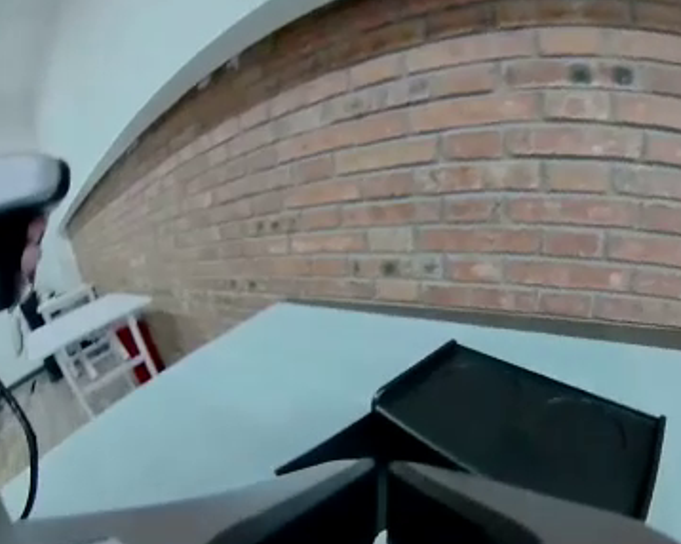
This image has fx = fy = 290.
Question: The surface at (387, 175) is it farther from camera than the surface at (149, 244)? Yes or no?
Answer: No.

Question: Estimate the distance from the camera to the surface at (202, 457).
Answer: 30.3 centimetres.

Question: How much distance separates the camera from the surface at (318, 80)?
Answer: 60.0 centimetres.

